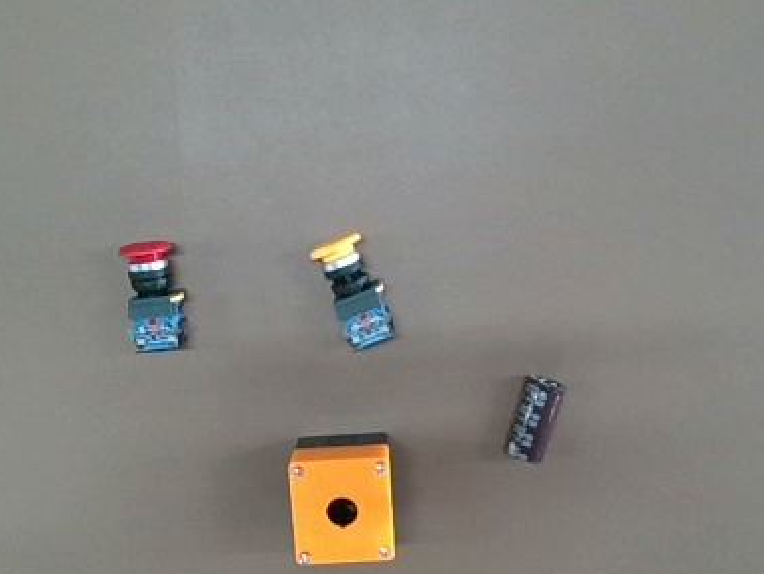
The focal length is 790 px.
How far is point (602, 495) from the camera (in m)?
0.62
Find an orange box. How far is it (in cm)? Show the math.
Position in the image: (341, 473)
Endpoints: (290, 502), (391, 496)
Size in pixels = √((391 - 290)² + (502 - 496)²) = 101 px
Real size ≈ 7.3 cm
Depth = focal length · real size / size in pixels = 790 · 7.3 / 101 = 57.1 cm
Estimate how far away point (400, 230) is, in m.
0.59
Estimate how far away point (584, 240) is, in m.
0.59
